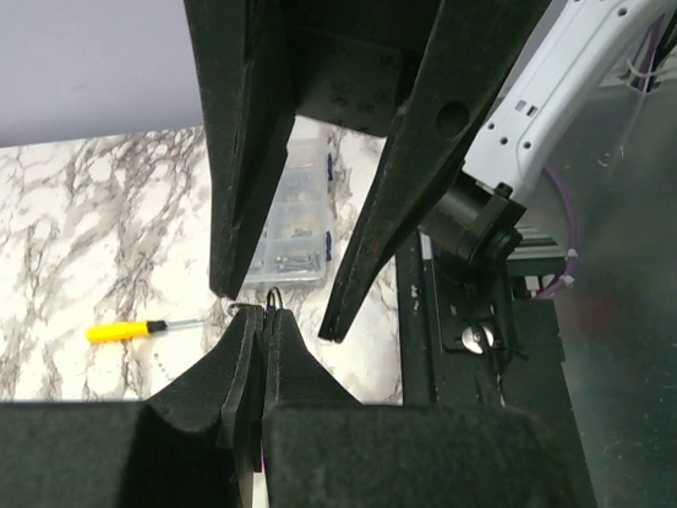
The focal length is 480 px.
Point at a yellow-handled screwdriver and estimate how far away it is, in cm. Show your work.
Pixel: (115, 332)
Edge pixels: (86, 336), (198, 319)
Size in pixels = √((198 − 86)² + (336 − 319)²) = 113 px
True size ≈ 13.5 cm
Depth = focal length × true size / size in pixels = 480 × 13.5 / 113 = 57.3 cm
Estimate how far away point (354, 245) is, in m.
0.142
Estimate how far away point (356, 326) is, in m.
0.524
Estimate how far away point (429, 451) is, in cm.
3.2
